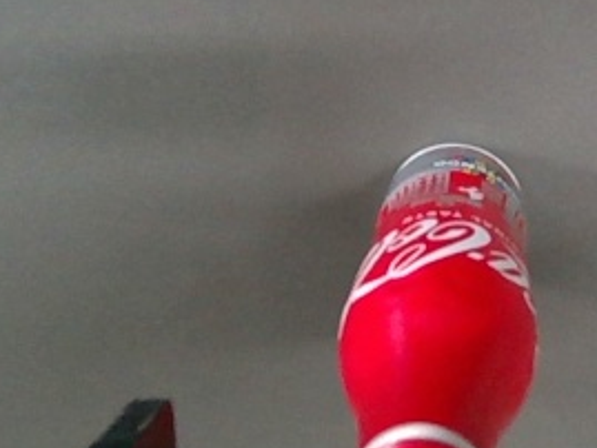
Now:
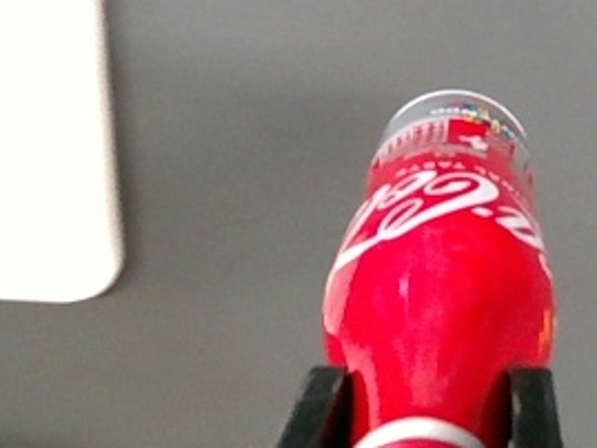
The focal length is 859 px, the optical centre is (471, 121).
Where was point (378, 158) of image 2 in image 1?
moved
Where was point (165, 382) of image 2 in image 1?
out of view
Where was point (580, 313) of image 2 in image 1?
out of view
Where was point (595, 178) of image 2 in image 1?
hidden
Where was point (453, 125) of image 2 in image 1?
moved
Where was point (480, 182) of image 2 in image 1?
moved
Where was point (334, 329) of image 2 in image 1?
moved
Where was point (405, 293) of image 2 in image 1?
moved
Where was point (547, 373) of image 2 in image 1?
on the gripper
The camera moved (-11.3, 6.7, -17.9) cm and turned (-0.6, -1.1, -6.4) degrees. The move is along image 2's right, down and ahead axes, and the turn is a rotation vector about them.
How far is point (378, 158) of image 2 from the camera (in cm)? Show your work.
Match in image 1: it moved, so can't triangulate
Estimated depth ≈ 21.6 cm
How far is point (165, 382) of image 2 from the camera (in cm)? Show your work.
Match in image 1: out of view, so can't triangulate
Estimated depth ≈ 55.3 cm
